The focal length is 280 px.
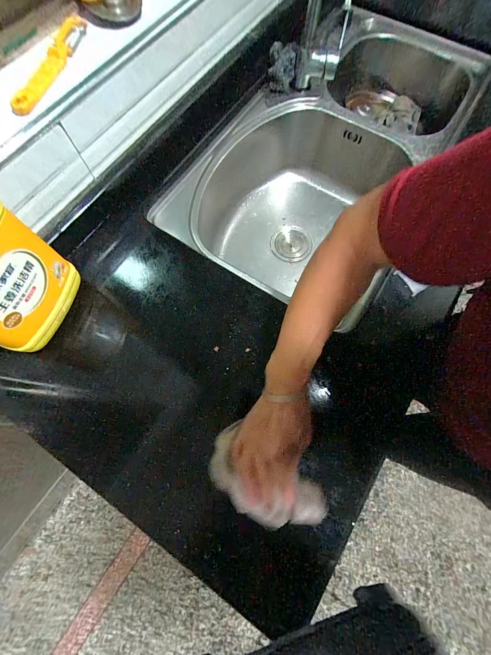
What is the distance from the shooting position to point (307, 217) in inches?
30.63

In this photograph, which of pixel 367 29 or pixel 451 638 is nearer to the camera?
pixel 367 29

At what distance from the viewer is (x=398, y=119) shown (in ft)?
2.472

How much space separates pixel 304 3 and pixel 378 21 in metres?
0.268

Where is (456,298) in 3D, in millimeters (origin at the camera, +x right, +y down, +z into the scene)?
(277, -39, 367)

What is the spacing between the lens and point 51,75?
14.54 inches

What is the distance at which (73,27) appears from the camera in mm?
400

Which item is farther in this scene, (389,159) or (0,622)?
(0,622)

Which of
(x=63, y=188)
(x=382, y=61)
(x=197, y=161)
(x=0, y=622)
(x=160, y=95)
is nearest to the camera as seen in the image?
(x=63, y=188)

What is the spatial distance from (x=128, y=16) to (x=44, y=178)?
0.928ft

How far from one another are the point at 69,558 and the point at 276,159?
1468 mm

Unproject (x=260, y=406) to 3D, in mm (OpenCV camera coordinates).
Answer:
(19, 100, 353)

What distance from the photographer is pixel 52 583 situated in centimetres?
95.8

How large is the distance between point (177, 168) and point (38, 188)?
9.67 inches

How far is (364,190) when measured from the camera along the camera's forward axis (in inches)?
29.09

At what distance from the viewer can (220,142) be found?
1.935 feet

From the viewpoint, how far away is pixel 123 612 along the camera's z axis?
94.0 cm

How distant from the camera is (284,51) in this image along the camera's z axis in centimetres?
58.3

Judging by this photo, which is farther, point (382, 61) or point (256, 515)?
point (382, 61)

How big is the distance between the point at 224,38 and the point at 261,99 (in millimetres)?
141

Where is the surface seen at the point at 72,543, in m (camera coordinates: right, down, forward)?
(-0.622, 0.776, 1.002)

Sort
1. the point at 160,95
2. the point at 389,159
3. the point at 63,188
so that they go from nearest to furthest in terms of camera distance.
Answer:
the point at 63,188 → the point at 160,95 → the point at 389,159

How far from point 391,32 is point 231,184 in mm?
554
